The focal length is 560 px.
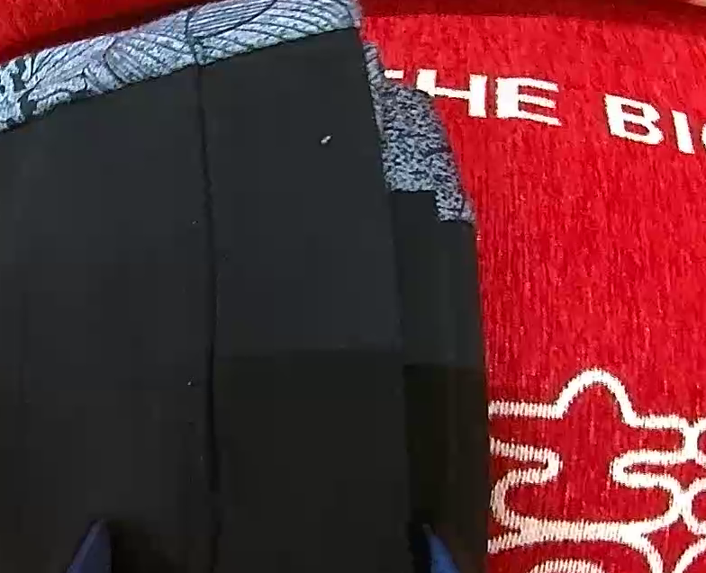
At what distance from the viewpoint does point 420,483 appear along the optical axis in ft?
0.391

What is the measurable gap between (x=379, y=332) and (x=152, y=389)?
0.055 metres

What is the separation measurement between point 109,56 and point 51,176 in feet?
0.151

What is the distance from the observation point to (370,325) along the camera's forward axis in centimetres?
12.7

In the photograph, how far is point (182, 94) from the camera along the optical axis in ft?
0.500

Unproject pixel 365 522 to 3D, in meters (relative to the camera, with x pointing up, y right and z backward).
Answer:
(-0.050, 0.004, -0.110)

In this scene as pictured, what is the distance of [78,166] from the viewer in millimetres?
150

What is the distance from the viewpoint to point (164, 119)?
150mm

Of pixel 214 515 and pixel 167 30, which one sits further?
pixel 167 30

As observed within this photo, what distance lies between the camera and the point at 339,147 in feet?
0.473

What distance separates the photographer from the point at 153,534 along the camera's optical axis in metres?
0.108

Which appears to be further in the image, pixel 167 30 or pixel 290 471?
pixel 167 30

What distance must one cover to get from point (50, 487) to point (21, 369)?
3.4cm

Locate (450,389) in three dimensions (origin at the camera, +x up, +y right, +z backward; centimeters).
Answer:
(-2.4, 2.3, -12.8)

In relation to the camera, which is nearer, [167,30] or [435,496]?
[435,496]

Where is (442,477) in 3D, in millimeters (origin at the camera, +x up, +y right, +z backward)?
(-43, 22, -121)

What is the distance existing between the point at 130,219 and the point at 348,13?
8.8 centimetres

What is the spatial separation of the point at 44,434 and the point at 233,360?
0.054m

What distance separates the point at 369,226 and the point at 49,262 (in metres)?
0.089

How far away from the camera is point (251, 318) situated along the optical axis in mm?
127

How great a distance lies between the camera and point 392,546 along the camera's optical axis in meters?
0.108
